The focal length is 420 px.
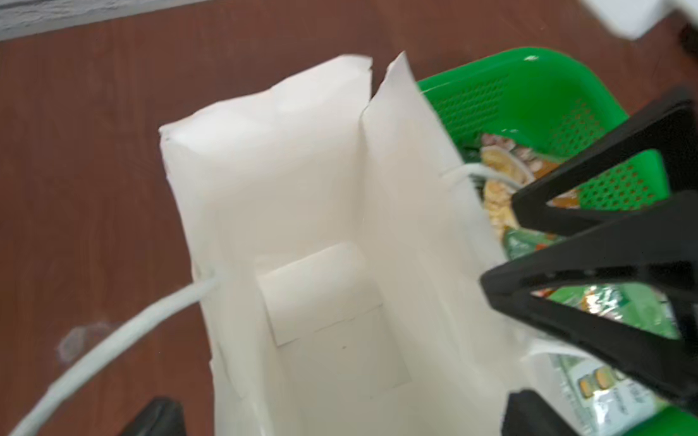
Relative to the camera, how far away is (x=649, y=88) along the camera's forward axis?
51.0cm

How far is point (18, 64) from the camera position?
1.787ft

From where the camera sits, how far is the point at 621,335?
15.0 cm

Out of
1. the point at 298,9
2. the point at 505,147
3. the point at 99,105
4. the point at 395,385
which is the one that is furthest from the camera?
the point at 298,9

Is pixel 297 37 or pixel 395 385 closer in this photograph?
pixel 395 385

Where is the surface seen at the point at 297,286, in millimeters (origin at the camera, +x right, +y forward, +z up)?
(-50, 420, -60)

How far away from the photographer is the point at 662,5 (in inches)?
3.76

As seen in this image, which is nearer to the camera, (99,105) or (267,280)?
(267,280)

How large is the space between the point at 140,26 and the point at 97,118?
0.455ft

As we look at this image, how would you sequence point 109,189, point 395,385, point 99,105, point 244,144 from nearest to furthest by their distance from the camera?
point 244,144, point 395,385, point 109,189, point 99,105

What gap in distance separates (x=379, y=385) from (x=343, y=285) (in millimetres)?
88

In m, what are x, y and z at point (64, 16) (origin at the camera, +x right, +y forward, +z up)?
(-0.403, 0.572, 0.269)

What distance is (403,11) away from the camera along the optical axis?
0.552 metres

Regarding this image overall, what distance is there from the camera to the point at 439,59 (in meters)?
0.528

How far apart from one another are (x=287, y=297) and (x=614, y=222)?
0.324 meters

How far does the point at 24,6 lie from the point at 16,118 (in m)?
0.158

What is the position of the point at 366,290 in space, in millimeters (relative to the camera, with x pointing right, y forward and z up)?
(16, 419, -63)

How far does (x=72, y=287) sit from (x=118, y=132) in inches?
6.83

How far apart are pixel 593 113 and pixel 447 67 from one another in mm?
190

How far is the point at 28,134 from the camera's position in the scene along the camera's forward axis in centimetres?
50.8

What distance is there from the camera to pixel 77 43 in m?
0.549

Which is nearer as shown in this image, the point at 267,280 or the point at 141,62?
the point at 267,280

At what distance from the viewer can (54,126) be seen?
0.511 meters
